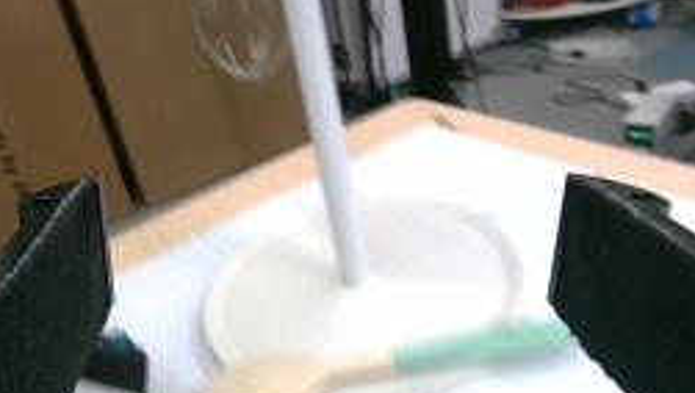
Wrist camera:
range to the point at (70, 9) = 1.70m
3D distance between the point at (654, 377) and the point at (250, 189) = 0.53m
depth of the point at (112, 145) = 1.95m
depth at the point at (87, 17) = 1.69m
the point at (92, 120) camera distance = 1.80m
